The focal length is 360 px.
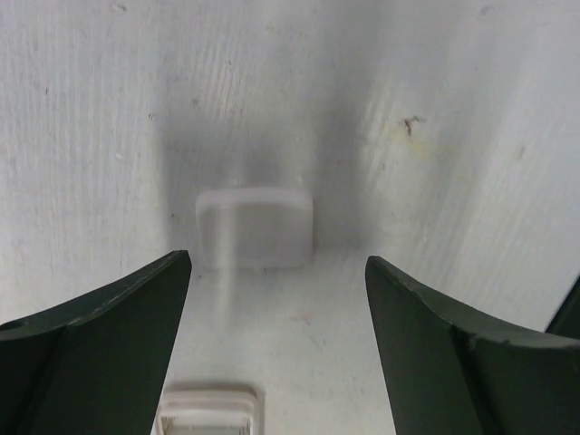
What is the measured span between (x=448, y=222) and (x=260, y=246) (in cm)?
8.4

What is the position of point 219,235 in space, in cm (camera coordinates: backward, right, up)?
(-15.7, -3.0, -0.6)

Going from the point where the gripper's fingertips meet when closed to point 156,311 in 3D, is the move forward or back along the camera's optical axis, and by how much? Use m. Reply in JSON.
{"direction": "back", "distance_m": 0.033}

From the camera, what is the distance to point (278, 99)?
137 millimetres

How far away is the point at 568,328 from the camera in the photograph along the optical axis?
0.599 ft

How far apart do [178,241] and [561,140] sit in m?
0.168

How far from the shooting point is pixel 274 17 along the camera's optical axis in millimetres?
126

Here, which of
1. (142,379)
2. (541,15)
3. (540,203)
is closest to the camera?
(142,379)

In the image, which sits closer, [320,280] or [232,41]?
[232,41]

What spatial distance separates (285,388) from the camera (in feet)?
0.633

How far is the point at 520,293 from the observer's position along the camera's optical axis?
17.4cm

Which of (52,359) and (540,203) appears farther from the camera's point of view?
(540,203)

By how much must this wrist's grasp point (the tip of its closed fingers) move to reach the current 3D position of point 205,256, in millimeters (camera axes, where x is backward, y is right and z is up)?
(-12, -33, 1)

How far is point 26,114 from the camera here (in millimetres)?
136

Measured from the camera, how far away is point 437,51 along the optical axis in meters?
0.132

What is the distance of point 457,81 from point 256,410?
189mm

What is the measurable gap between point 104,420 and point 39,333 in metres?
0.033

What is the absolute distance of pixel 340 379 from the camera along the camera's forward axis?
0.192 meters

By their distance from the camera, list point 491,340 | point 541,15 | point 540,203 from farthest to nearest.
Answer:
point 540,203 > point 541,15 > point 491,340

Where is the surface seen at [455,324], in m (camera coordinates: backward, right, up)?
(-0.078, 0.037, -0.023)

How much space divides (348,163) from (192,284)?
0.294ft

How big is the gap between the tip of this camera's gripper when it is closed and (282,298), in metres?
0.029

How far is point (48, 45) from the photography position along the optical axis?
0.128 meters

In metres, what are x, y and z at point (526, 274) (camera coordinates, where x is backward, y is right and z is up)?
(-0.170, 0.115, -0.025)

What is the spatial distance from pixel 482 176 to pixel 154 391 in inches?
5.95

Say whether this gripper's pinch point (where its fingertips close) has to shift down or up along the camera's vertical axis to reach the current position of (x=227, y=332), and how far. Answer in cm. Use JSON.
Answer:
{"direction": "down", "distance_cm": 3.8}

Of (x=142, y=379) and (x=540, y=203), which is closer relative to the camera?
(x=142, y=379)
